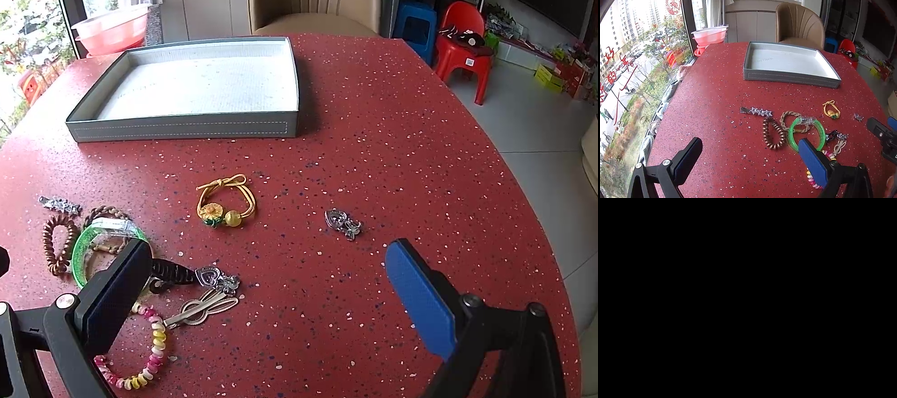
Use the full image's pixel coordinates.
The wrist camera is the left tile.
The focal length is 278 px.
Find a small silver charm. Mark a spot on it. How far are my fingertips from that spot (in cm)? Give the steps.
Where the fingertips would meet: at (269, 238), depth ≈ 12.9 cm
Small silver charm: at (343, 223), depth ≈ 21.9 cm
Ahead = object depth - fingertip depth = 21.9 - 12.9 = 9.0 cm
Right of the fingertips ≈ 6.1 cm
Down from the fingertips ≈ 1.4 cm
Distance = sqrt(ahead^2 + right^2 + down^2) = sqrt(9.0^2 + 6.1^2 + 1.4^2) = 11.0 cm
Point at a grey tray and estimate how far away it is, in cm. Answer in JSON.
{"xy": [185, 128], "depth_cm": 28.7}
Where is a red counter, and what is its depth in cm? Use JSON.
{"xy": [365, 134], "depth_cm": 30.3}
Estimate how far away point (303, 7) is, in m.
1.019
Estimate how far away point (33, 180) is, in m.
0.259
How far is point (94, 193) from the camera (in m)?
0.248
